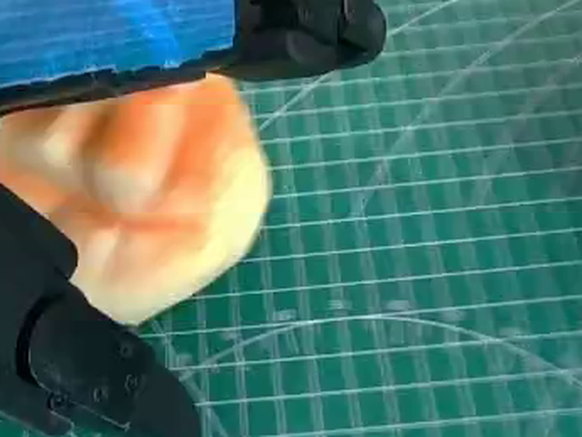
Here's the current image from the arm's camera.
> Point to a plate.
The camera can't see the plate from here.
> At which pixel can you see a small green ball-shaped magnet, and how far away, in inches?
I can't answer that: there isn't a small green ball-shaped magnet in the photo.
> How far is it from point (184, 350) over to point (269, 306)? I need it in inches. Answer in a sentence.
Between point (184, 350) and point (269, 306), the distance is 1.0 inches.
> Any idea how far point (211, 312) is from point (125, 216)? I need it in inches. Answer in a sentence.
The 3D distance between point (211, 312) and point (125, 216) comes to 1.6 inches.
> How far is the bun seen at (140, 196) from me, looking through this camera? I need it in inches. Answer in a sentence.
The distance from the camera to the bun seen at (140, 196) comes out to 6.3 inches.
